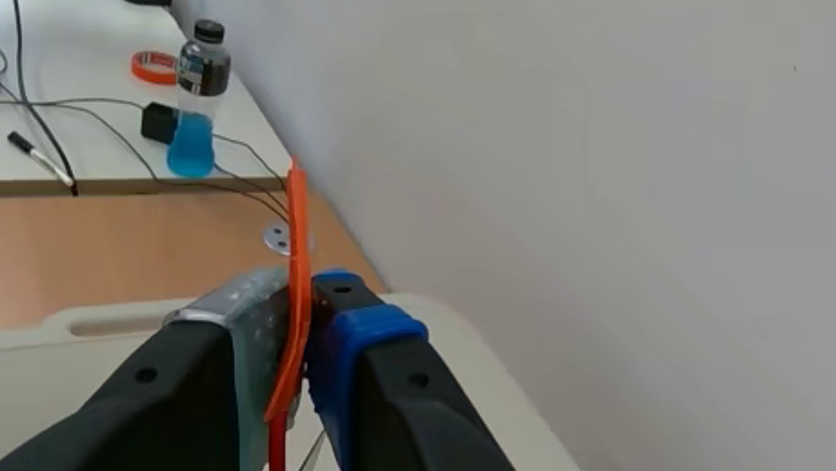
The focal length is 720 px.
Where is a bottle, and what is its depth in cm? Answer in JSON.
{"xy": [206, 62], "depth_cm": 92.7}
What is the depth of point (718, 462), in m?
0.580
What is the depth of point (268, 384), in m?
0.118
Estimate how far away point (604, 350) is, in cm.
67.4
